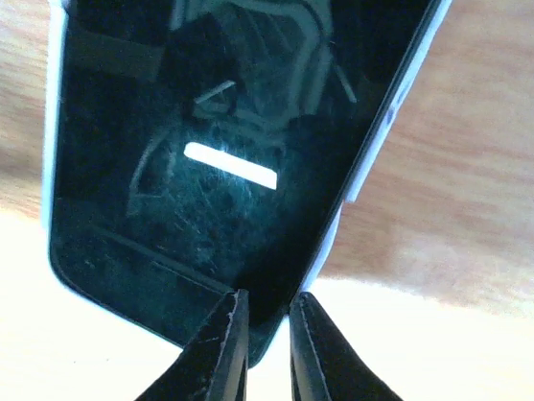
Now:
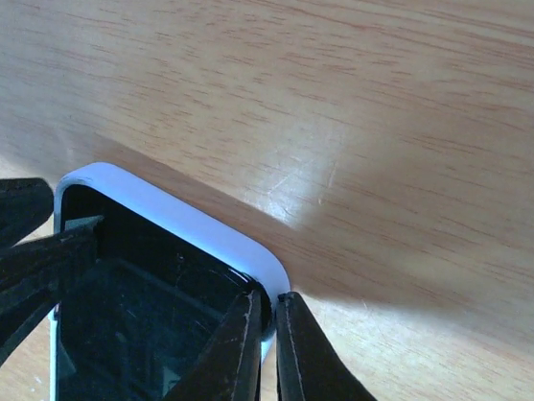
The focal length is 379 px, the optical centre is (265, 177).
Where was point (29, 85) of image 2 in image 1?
out of view
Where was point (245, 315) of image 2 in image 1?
on the gripper
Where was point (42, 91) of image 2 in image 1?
out of view
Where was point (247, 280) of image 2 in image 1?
moved
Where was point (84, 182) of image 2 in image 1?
out of view
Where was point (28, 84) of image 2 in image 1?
out of view
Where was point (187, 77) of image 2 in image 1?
out of view
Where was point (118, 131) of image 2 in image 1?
out of view
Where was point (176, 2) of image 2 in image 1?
out of view
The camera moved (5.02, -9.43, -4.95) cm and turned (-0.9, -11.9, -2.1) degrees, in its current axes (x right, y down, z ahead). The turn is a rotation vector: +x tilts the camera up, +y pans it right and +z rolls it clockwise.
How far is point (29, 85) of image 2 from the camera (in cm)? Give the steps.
Match in image 1: out of view, so can't triangulate
Depth ≈ 11.4 cm
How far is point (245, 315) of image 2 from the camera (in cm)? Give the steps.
Match in image 1: it moves with the camera, so can't triangulate
Depth ≈ 7.8 cm
